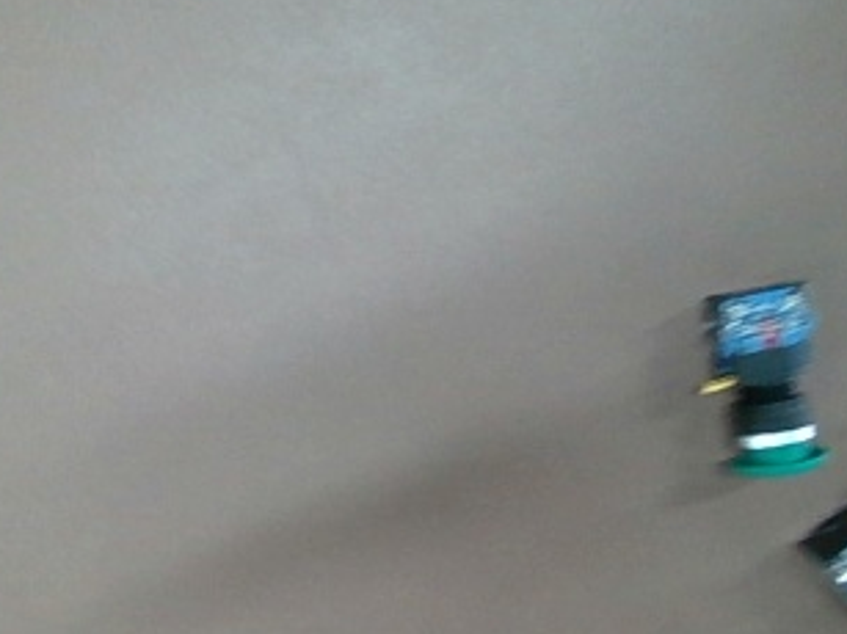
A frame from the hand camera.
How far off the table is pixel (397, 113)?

0.0 cm

